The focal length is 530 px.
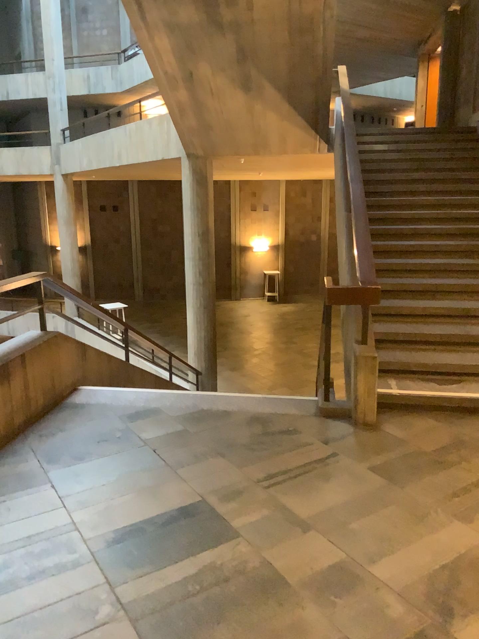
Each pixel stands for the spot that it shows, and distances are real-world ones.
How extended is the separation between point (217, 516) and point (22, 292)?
2.10 m

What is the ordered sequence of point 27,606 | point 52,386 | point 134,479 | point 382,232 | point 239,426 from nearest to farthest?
point 27,606 → point 134,479 → point 239,426 → point 52,386 → point 382,232

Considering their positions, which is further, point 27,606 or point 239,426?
point 239,426

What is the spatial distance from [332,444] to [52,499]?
162 cm

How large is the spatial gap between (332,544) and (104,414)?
194 centimetres

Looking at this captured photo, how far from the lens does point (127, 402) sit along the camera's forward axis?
12.9 feet

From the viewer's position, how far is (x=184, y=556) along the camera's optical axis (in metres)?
2.23

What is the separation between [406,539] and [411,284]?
2.86m

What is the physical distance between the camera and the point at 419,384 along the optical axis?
3.89 meters

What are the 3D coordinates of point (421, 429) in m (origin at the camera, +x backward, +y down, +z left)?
(-3.41, 0.75, -1.18)

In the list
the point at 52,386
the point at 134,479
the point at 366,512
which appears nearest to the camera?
the point at 366,512

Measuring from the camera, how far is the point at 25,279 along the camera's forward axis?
11.8 ft

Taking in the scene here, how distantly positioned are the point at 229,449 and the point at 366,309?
1.27 metres

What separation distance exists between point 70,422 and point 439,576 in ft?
7.96

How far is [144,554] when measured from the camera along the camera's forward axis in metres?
2.24

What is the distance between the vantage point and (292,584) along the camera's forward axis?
2.07 meters

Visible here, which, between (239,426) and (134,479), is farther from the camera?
(239,426)

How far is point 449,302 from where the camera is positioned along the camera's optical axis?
4.53 meters

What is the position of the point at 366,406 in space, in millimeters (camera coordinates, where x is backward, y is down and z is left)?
(-3455, 615, -836)

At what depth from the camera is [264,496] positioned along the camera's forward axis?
8.79 feet

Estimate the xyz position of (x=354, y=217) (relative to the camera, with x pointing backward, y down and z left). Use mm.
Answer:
(-4027, -724, -880)

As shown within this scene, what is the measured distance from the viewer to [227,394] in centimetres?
414

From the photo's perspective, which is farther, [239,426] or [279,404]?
[279,404]
